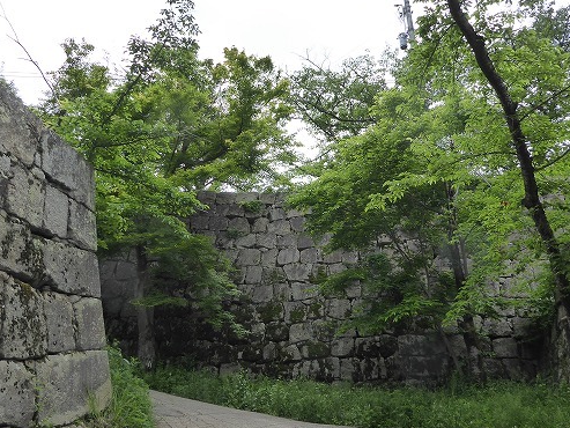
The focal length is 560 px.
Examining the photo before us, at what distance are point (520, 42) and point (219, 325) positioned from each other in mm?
7349

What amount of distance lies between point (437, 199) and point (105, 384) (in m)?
5.41

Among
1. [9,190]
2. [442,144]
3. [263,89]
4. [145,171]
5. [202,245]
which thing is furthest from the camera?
[263,89]

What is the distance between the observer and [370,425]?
7327 mm

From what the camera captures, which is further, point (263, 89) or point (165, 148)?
point (263, 89)

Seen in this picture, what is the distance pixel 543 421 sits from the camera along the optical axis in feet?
18.8

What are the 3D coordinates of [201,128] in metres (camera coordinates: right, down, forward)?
(-1.87, -1.91, 12.62)

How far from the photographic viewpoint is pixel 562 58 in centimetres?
443

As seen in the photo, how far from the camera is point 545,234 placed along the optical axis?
4.70 m

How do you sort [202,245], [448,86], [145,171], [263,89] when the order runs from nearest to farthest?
[448,86] → [145,171] → [202,245] → [263,89]

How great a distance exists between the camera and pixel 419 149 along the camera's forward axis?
22.4 ft

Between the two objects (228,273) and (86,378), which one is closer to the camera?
(86,378)

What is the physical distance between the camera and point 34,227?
4.45 meters

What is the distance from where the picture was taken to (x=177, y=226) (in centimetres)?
926

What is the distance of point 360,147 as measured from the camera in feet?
26.4

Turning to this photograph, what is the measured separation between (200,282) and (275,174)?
410cm

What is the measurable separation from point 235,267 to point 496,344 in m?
5.05

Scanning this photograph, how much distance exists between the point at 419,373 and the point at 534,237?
548 centimetres

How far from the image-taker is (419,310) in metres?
8.22

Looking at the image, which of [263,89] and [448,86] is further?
[263,89]

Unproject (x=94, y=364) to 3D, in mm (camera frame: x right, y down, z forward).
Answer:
(-1686, 1332, 5061)

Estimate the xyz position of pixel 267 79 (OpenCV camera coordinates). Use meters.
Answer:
(-0.42, -3.31, 13.74)

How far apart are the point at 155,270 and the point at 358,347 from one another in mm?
3975
